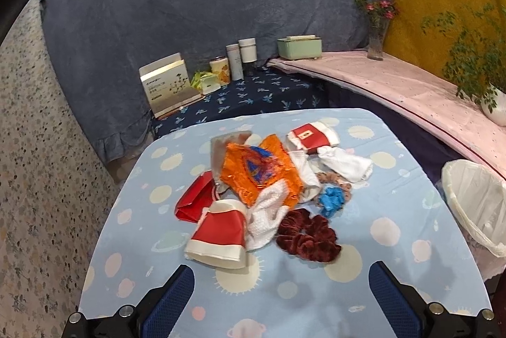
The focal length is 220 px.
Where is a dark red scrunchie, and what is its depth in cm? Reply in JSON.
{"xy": [309, 235], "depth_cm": 27.2}
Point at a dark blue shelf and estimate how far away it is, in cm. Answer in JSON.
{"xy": [243, 96], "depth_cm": 75.5}
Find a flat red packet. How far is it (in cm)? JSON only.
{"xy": [193, 198], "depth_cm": 29.9}
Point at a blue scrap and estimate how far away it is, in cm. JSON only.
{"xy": [331, 199], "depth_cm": 29.5}
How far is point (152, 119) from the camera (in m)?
0.766
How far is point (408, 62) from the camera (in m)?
0.924
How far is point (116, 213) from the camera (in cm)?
36.9
